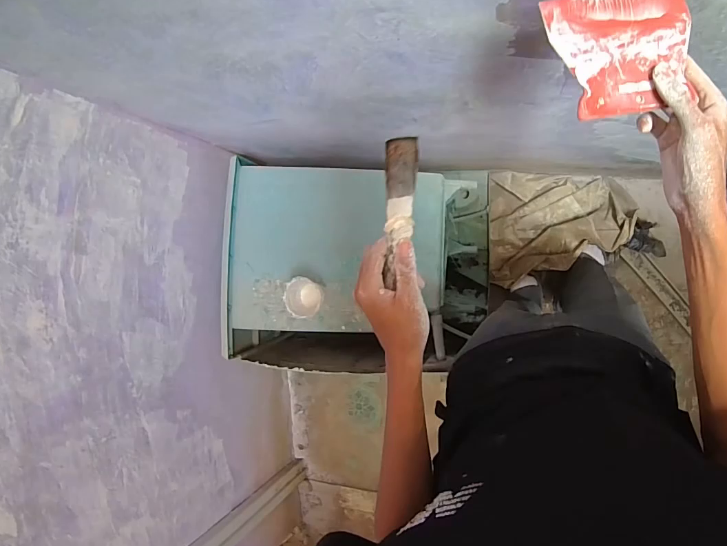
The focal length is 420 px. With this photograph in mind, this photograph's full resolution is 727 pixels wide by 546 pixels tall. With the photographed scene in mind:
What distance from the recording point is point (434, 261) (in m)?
1.02

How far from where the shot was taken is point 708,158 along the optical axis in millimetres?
223

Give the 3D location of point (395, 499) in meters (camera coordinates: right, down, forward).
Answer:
(0.025, 0.260, 0.438)

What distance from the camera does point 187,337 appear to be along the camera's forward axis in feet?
3.71

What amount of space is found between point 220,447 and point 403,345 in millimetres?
1067

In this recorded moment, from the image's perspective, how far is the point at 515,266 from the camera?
1357 mm

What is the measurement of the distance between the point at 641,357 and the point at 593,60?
0.36 metres

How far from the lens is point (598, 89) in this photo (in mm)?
275

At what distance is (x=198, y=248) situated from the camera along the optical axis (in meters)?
1.18

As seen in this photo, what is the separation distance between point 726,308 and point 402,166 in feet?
1.08

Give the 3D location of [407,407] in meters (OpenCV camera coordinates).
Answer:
(0.044, 0.147, 0.445)

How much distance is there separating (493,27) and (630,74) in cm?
27.6

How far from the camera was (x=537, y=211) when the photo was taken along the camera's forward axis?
1.35m

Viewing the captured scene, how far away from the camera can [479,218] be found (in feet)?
4.63

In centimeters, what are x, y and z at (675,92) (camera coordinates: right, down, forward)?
(22.9, -13.5, 23.2)

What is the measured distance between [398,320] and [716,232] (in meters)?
0.31

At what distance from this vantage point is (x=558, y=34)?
27.3cm
